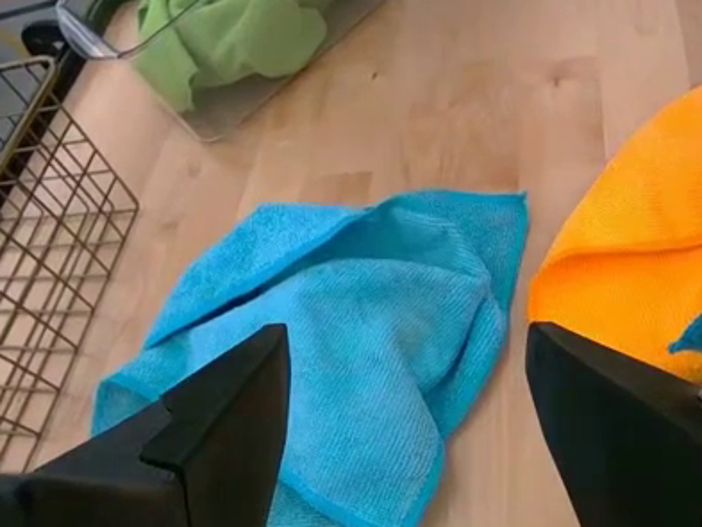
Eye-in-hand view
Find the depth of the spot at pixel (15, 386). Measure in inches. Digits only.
15.4
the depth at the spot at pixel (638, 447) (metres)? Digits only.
0.071
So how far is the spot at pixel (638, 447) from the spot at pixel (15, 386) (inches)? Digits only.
16.5
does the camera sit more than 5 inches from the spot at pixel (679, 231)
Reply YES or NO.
YES
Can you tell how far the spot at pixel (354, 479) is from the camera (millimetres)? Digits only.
252
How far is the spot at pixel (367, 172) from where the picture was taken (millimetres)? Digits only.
384
